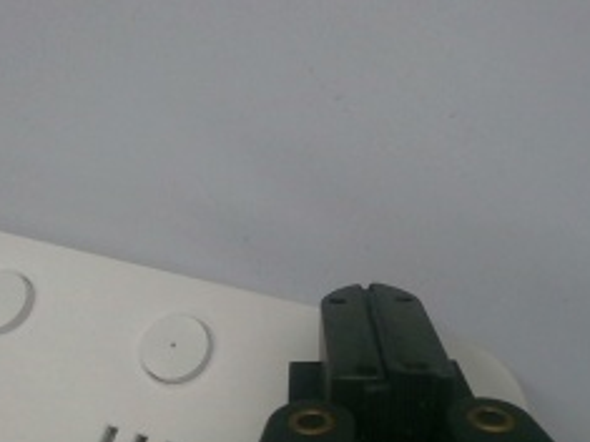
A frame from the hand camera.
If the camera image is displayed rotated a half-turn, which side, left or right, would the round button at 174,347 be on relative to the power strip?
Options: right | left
left
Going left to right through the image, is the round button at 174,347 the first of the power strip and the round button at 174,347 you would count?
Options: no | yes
no
